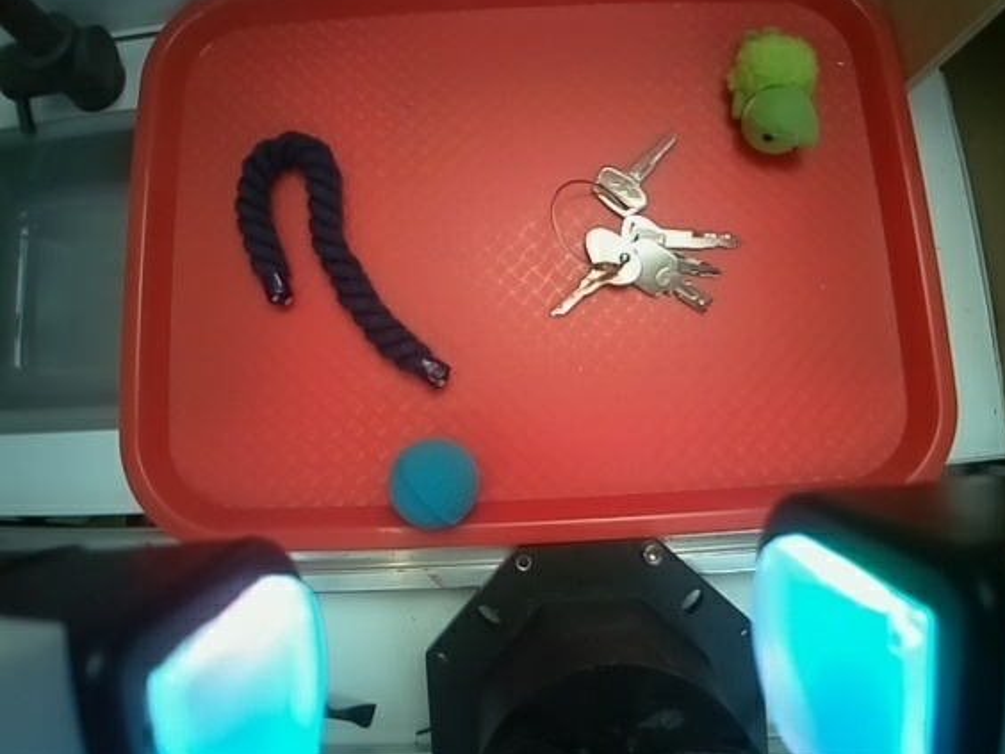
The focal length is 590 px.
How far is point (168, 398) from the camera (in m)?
0.311
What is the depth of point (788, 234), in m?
0.325
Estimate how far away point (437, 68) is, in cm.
33.4
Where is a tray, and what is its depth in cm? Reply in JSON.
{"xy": [535, 521], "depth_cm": 28.9}
